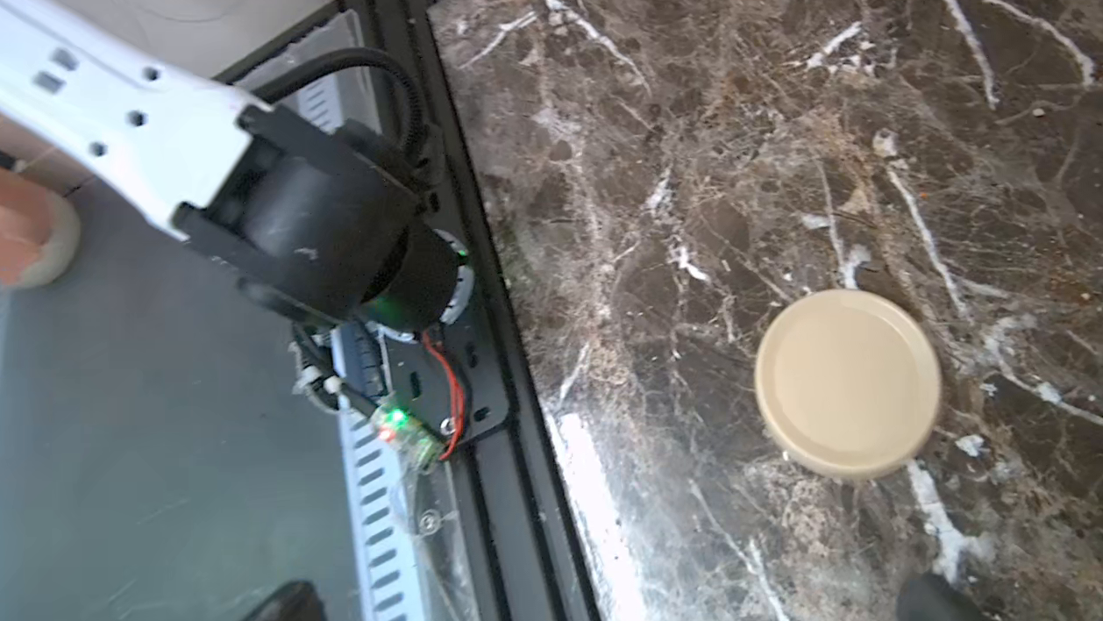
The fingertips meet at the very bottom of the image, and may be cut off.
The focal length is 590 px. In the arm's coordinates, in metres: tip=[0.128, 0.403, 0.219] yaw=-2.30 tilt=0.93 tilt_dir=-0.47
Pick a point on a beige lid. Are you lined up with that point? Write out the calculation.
Beige lid: pixel (844, 367)
Going straight down, the gripper lands at: (755, 578)
Offset right in the picture: about 0.051 m
Offset up in the picture: about 0.084 m
Picture right, in the arm's axes = (cos(yaw), sin(yaw)) = (cos(-2.30), sin(-2.30)) = (-0.666, -0.746)
Picture up, in the arm's axes = (-sin(yaw), cos(yaw)) = (0.746, -0.666)
Move = offset right * picture right + offset up * picture up = 0.051 * (-0.666, -0.746) + 0.084 * (0.746, -0.666) = (0.029, -0.094) m
New position = tip + move = (0.128, 0.403) + (0.029, -0.094) = (0.157, 0.309) m
Length of the move = sqrt(0.029^2 + (-0.094)^2) = 0.098 m
Lined up (within 0.02 m)? 0.098 >= 0.02, so no
